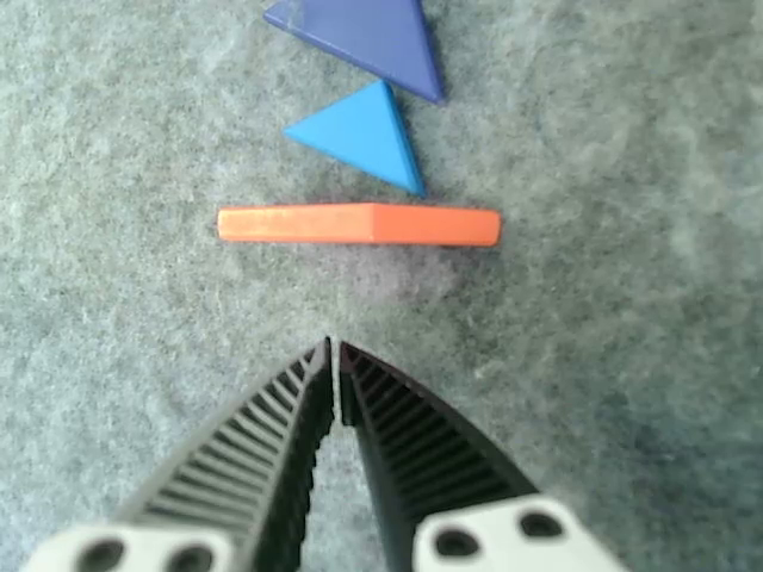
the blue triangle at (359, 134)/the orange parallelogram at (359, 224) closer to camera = orange parallelogram
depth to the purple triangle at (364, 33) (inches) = 6.5
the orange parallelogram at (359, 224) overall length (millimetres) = 84
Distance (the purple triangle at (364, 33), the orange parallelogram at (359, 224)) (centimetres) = 6.9
